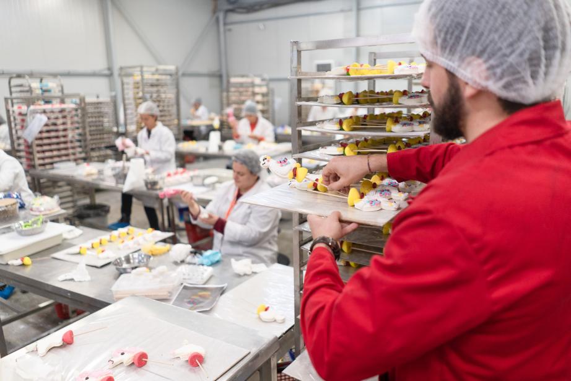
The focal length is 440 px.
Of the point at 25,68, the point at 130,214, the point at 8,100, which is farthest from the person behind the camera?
the point at 25,68

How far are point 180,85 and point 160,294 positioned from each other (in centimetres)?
1095

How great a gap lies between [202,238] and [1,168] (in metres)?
1.91

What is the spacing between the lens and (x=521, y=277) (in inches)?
32.9

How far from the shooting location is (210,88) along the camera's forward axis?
44.0ft

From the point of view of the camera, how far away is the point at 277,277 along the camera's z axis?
2.65m

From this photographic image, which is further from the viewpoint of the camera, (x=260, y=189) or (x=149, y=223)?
(x=149, y=223)

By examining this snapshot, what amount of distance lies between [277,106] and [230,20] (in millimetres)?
3531

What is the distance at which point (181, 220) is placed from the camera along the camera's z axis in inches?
232

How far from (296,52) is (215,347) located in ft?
4.03

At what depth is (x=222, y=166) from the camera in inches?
404

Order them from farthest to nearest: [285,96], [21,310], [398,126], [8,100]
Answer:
[285,96]
[8,100]
[21,310]
[398,126]

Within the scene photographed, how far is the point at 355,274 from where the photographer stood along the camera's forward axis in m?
0.95

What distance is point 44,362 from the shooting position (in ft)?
4.90

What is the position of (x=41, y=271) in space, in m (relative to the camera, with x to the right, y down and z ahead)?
(-1.53, 0.51, 2.75)

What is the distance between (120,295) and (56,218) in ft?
5.77

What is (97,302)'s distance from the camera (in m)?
2.36

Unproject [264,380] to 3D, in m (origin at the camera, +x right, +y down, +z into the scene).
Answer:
(-0.08, 0.72, 1.67)

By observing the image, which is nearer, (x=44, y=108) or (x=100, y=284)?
(x=100, y=284)

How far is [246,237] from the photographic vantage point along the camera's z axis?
332cm

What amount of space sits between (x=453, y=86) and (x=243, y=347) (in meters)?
1.13

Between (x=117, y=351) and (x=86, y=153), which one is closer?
(x=117, y=351)

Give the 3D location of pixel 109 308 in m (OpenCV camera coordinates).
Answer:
(-0.73, 0.49, 1.82)
